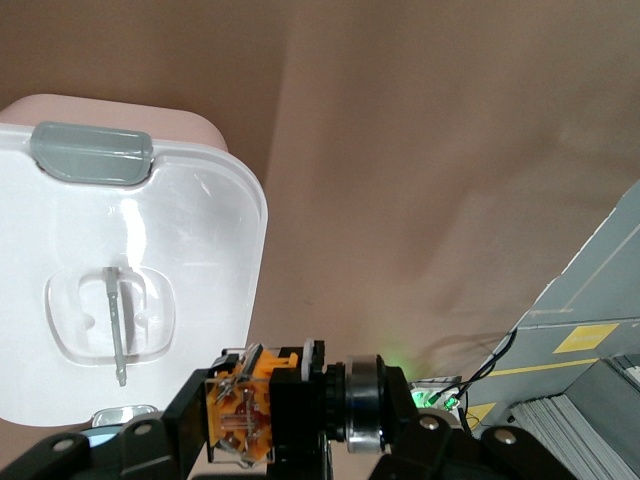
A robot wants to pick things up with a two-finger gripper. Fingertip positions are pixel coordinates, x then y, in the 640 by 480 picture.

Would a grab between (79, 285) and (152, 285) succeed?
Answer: No

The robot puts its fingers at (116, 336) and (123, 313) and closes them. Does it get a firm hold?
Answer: No

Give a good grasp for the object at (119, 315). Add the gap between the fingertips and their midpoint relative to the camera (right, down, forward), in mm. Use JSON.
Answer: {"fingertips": [[100, 326], [139, 324]], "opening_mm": 31, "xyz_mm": [-174, 72, 332]}

